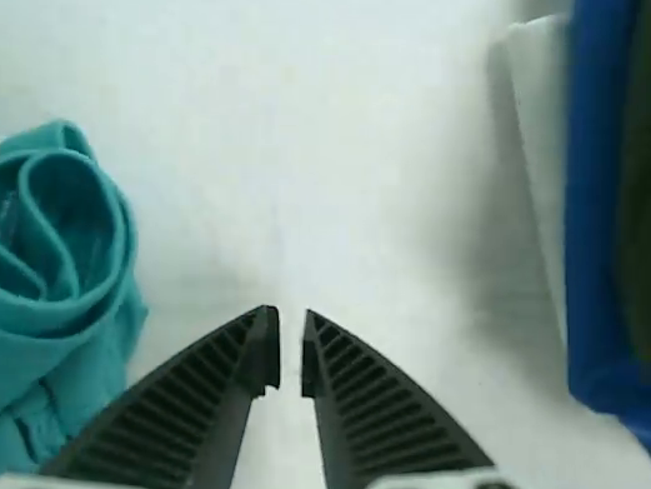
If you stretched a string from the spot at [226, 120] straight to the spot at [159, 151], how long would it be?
Around 0.8 inches
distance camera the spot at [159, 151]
Around 6.3 inches
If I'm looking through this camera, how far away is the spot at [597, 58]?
Around 5.3 inches
